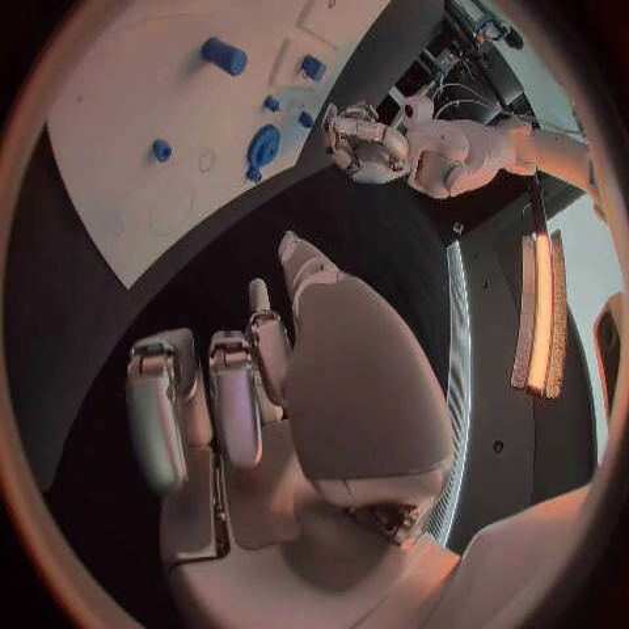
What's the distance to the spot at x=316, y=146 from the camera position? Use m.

Approximately 0.38 m.

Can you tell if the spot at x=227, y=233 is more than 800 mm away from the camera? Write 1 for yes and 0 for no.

0

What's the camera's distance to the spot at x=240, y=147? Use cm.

Somewhere near 19 cm.

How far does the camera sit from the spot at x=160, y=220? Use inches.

Close to 6 in.

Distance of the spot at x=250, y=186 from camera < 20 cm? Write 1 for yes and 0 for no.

0

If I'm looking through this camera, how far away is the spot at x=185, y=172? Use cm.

It's about 14 cm away.

